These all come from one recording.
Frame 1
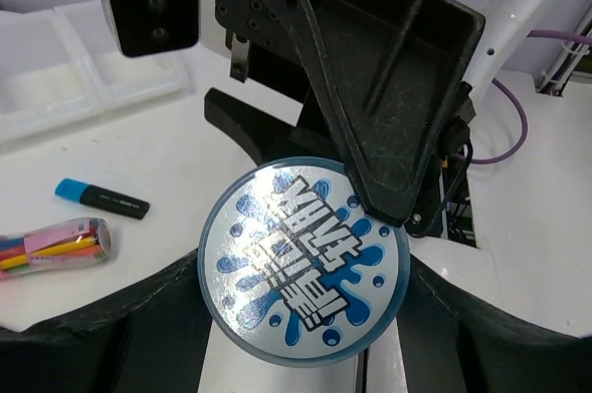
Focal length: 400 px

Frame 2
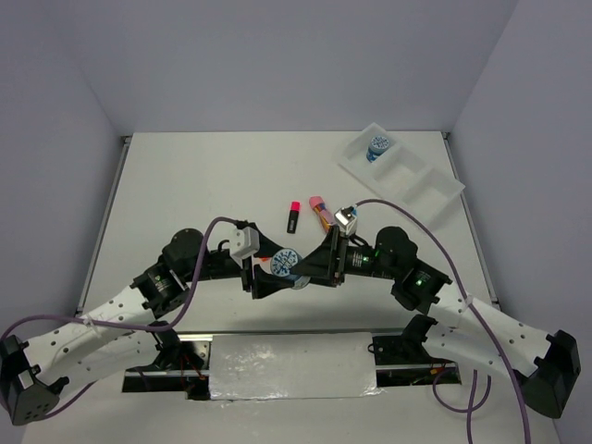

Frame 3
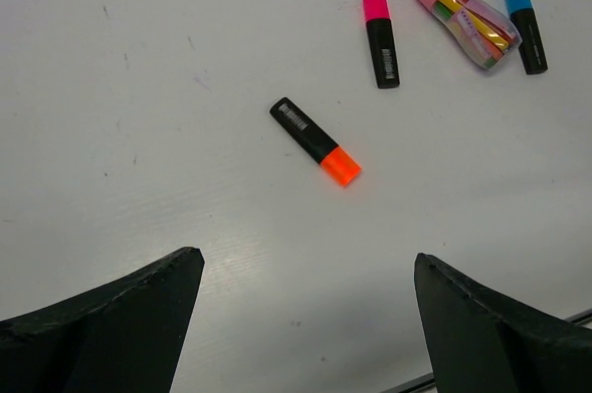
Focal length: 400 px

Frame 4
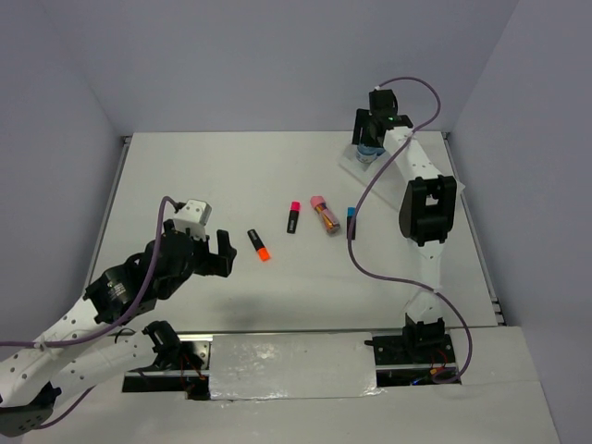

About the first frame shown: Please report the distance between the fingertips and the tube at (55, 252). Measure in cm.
34.2
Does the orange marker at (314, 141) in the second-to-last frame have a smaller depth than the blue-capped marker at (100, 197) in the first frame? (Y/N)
Y.
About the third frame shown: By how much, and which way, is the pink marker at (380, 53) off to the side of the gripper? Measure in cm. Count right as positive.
+6.4
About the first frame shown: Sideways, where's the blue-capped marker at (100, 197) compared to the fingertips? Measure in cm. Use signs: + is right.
-24.7
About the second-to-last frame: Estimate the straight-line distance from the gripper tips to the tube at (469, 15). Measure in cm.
36.6
